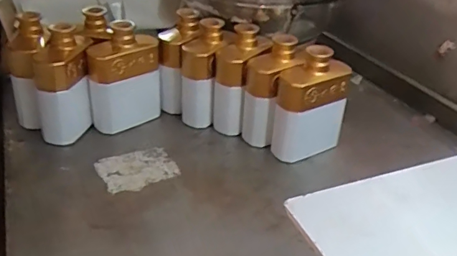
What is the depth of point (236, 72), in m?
0.69
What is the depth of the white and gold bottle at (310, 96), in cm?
65.5
